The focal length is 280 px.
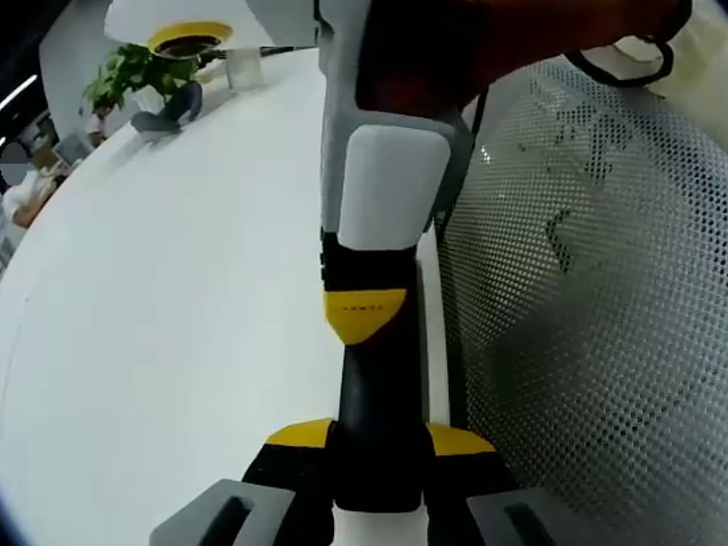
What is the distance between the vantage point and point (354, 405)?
115mm

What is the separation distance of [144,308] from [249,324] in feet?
0.335

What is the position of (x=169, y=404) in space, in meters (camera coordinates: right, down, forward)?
(-0.119, 0.076, 0.126)

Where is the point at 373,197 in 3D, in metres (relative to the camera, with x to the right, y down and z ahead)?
(0.002, -0.015, 0.053)

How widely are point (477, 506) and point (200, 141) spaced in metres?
0.486

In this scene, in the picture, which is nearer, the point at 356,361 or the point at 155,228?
the point at 356,361

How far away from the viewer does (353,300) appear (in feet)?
0.287

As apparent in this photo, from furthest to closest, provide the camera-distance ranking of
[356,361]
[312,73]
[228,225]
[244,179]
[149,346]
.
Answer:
1. [312,73]
2. [244,179]
3. [228,225]
4. [149,346]
5. [356,361]

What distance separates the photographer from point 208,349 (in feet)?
0.487

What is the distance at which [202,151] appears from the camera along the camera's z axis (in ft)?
1.056

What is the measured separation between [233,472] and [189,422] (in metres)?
0.039

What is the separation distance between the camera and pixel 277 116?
36.6 centimetres

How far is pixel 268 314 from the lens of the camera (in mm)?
161

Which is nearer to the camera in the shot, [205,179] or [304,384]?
[304,384]

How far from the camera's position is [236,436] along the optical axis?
11.8 centimetres

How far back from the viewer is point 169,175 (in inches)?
11.53

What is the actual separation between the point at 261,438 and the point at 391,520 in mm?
74

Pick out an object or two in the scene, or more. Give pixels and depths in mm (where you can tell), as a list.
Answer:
- slim black remote (381, 400): 116 mm
- potted plant (143, 75)
- white cup (246, 67): 488 mm
